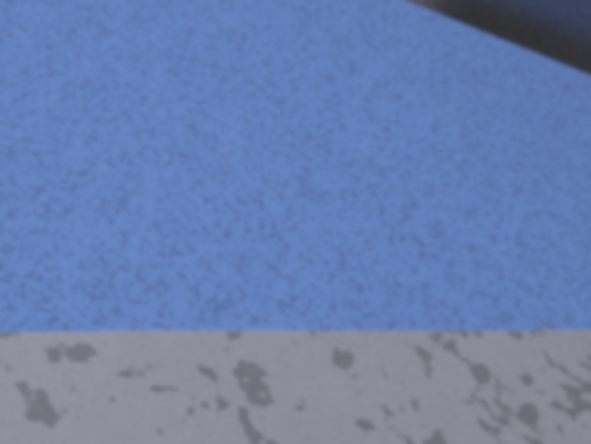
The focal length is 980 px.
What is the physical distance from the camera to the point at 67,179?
0.998ft

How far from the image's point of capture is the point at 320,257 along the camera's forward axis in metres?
0.32

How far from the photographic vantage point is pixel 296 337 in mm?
290

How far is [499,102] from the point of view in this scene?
1.499 feet

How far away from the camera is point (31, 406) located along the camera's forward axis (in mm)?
234

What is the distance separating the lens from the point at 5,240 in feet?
0.90

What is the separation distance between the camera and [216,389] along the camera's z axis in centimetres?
26.2
